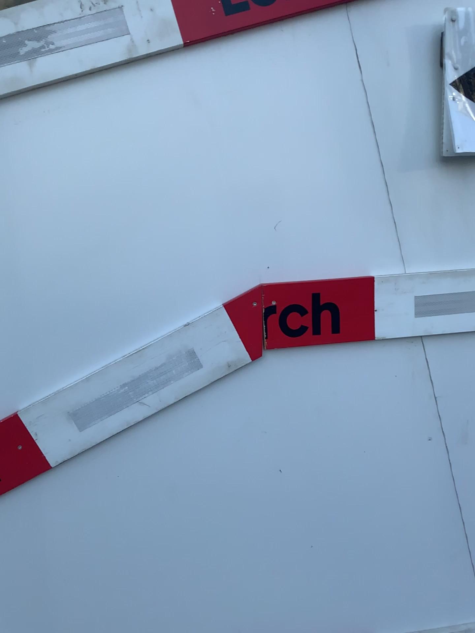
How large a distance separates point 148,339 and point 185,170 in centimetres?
37

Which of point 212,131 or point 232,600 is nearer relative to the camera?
point 212,131

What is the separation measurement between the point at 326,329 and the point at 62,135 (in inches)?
27.4

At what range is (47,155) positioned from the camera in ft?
3.53

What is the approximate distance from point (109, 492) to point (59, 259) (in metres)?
0.53

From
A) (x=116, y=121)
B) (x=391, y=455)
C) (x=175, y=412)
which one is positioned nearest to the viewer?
(x=116, y=121)

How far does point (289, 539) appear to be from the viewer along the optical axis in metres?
1.28

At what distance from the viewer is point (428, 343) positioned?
1.24 m

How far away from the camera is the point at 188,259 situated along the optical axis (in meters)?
1.14

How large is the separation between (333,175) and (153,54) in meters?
0.45

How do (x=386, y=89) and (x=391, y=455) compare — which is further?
(x=391, y=455)

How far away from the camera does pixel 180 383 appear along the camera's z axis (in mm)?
1168

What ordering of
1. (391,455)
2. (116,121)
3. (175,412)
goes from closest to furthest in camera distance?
(116,121)
(175,412)
(391,455)

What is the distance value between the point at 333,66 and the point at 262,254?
42 centimetres

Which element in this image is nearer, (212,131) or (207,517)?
(212,131)

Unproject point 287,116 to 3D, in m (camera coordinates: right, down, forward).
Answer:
(0.11, -0.41, 1.12)

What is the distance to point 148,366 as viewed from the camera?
1147 mm

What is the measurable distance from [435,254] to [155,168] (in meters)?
0.66

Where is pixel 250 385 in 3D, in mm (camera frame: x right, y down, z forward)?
(31, 174, 1200)

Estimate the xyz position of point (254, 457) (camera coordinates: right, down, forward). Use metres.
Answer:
(0.04, 0.35, 1.23)

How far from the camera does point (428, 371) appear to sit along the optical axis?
1.26 m

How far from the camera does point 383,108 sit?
3.76ft

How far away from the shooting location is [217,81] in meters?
1.09
